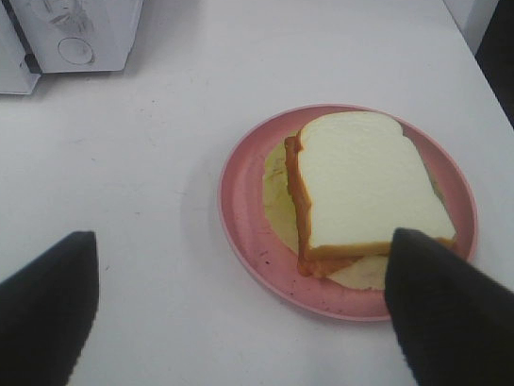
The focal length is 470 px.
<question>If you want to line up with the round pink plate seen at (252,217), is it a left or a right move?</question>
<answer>Right.</answer>
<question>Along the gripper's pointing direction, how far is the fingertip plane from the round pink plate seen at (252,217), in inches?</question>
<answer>It's 10 inches.</answer>
